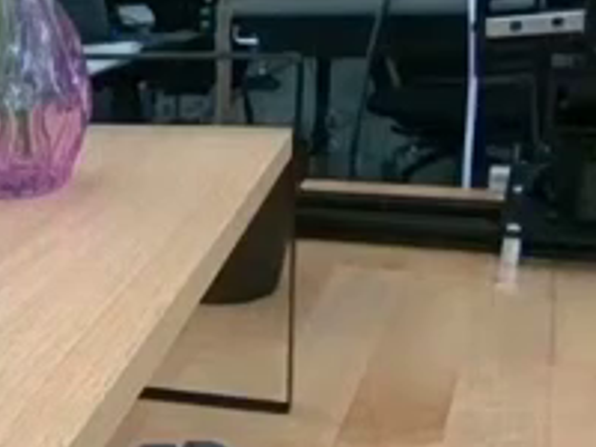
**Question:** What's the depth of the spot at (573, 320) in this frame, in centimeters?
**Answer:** 63.8

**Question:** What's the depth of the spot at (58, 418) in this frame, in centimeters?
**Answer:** 18.9

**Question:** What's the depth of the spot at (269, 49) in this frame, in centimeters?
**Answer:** 117.5

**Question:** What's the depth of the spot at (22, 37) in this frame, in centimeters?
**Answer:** 32.7

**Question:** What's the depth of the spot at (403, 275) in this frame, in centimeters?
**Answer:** 70.9

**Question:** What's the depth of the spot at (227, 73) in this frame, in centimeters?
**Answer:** 64.3

